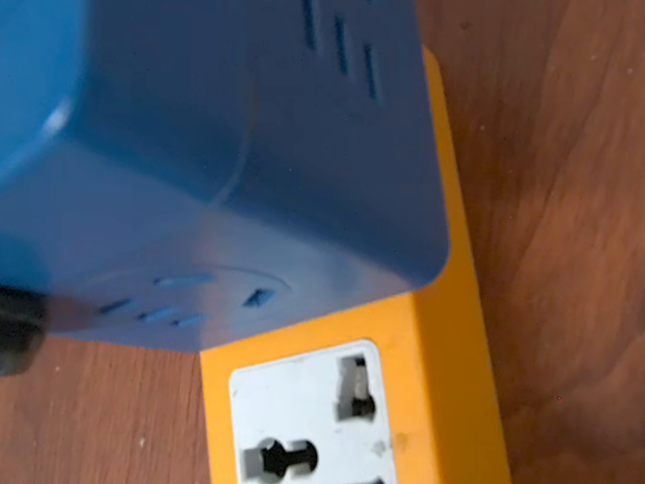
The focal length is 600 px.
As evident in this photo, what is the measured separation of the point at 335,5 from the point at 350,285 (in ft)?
0.11

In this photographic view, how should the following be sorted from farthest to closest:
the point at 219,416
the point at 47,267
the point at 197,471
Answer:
the point at 197,471, the point at 219,416, the point at 47,267

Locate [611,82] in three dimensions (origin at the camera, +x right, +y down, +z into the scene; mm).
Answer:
(52, -26, 111)

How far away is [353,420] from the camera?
0.10m

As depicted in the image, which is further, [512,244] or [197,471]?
[197,471]

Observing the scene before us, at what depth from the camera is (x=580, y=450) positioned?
0.10m

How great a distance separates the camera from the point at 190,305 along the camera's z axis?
0.289ft

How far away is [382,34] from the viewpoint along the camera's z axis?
0.09 metres

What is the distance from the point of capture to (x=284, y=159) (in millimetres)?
64

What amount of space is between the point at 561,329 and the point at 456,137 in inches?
1.67

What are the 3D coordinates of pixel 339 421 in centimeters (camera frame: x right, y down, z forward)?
(0.3, 2.8, 9.7)

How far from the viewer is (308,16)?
7.4 cm

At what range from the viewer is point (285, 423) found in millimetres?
103

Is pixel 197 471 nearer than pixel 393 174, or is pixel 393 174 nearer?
pixel 393 174

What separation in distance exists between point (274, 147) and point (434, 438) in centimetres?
5.0

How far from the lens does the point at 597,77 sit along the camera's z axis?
0.369 feet

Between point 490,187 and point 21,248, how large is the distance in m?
0.09

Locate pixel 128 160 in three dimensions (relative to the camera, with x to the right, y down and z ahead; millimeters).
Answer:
(-17, -6, 54)

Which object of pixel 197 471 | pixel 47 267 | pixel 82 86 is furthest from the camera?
pixel 197 471

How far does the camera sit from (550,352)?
108 millimetres

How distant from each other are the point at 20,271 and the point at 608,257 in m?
0.09

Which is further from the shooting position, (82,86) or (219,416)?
(219,416)

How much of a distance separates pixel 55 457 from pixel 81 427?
17mm
